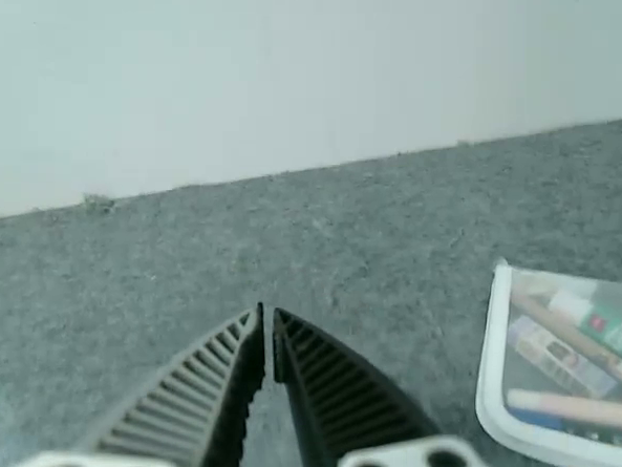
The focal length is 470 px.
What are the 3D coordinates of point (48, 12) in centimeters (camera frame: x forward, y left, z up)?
(42.9, 23.8, 20.1)

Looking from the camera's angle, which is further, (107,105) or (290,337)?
(107,105)

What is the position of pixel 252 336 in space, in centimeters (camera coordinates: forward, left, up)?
(11.3, 1.4, -2.5)

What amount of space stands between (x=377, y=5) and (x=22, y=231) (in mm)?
421

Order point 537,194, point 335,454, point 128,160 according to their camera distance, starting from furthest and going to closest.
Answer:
point 128,160, point 537,194, point 335,454

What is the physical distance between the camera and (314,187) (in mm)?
493

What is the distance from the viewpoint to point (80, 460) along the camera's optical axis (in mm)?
71

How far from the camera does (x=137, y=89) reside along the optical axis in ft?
1.575

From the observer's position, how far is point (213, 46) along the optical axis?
45.6cm

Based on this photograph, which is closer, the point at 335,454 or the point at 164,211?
the point at 335,454

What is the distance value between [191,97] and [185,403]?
445 millimetres

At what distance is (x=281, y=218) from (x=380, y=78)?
0.171m

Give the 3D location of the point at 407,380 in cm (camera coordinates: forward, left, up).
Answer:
(28.1, -5.7, -8.7)

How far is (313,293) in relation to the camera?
0.358 meters

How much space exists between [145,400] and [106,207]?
475mm

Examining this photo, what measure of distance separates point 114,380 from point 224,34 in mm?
319

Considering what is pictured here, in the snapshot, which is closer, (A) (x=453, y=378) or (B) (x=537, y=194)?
(A) (x=453, y=378)

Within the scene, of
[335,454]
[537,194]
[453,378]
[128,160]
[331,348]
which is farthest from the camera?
[128,160]

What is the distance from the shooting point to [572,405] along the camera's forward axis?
0.259m

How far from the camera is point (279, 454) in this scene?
0.841 ft

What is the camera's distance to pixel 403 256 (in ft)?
1.199

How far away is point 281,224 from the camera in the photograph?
0.456 meters

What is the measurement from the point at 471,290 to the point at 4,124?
488 millimetres
